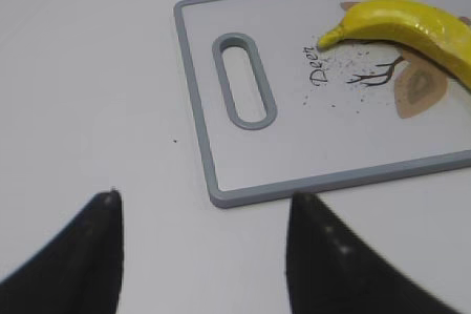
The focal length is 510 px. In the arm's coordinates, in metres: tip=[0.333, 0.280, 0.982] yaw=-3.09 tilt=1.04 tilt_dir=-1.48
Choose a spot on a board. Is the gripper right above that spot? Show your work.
Board: pixel (298, 184)
Going straight down, the gripper lands: below the image
Gap right in the image ≈ 0.059 m
Gap up in the image ≈ 0.136 m
Image right, in the arm's axes = (cos(yaw), sin(yaw)) = (cos(-3.09), sin(-3.09)) = (-0.999, -0.052)
Image up, in the arm's axes = (-sin(yaw), cos(yaw)) = (0.052, -0.999)
Move = gap right × image right + gap up × image up = 0.059 × (-0.999, -0.052) + 0.136 × (0.052, -0.999) = (-0.052, -0.139) m
Goal = tip + move = (0.333, 0.280) + (-0.052, -0.139) = (0.281, 0.141) m
Length of the move = √((-0.052)² + (-0.139)²) = 0.148 m
Lined up (within 0.02 m)? 0.148 ≥ 0.02, so no
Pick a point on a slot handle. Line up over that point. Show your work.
Slot handle: pixel (244, 80)
Going straight down, the gripper lands: below the image
Gap right in the image ≈ 0.026 m
Gap up in the image ≈ 0.242 m
Image right, in the arm's axes = (cos(yaw), sin(yaw)) = (cos(-3.09), sin(-3.09)) = (-0.999, -0.052)
Image up, in the arm's axes = (-sin(yaw), cos(yaw)) = (0.052, -0.999)
Move = gap right × image right + gap up × image up = 0.026 × (-0.999, -0.052) + 0.242 × (0.052, -0.999) = (-0.013, -0.243) m
Goal = tip + move = (0.333, 0.280) + (-0.013, -0.243) = (0.320, 0.037) m
Length of the move = √((-0.013)² + (-0.243)²) = 0.243 m
Lined up before the move (within 0.02 m)? 0.243 ≥ 0.02, so no
